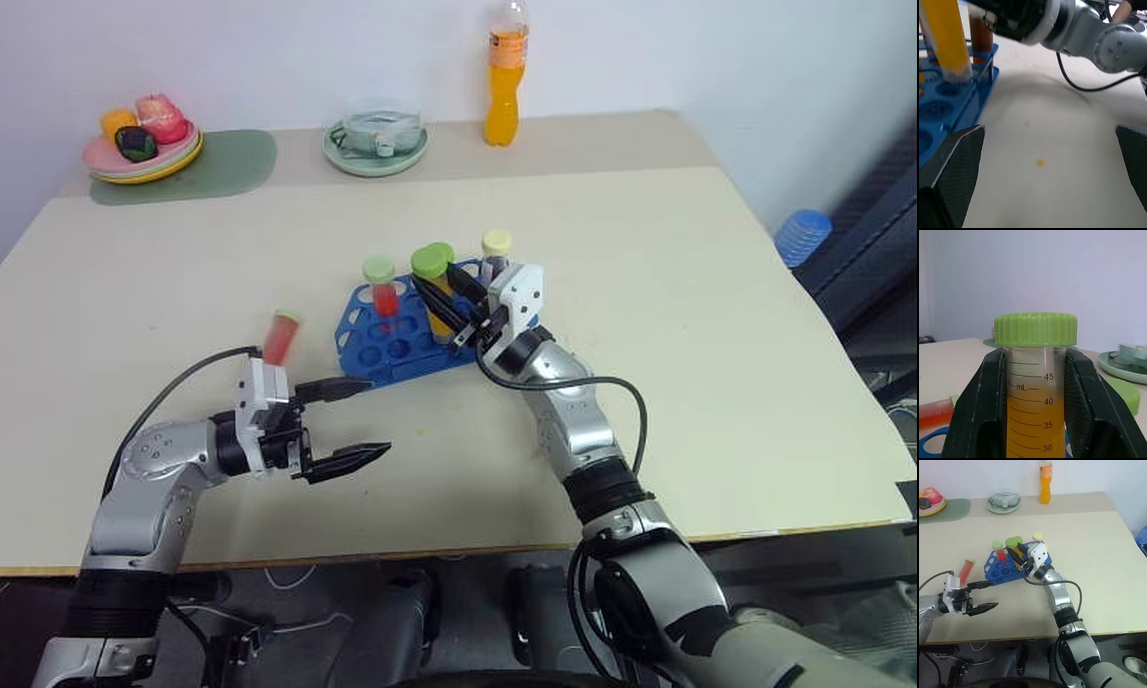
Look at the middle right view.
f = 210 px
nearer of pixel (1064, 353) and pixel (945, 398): Pixel (1064, 353)
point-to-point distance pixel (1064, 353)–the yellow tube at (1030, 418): 3 centimeters
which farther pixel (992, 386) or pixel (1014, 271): Pixel (1014, 271)
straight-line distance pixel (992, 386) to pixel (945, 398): 31 centimeters
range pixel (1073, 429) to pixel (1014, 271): 84 centimeters
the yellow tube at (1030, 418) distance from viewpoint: 9 centimeters
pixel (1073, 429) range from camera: 8 centimeters
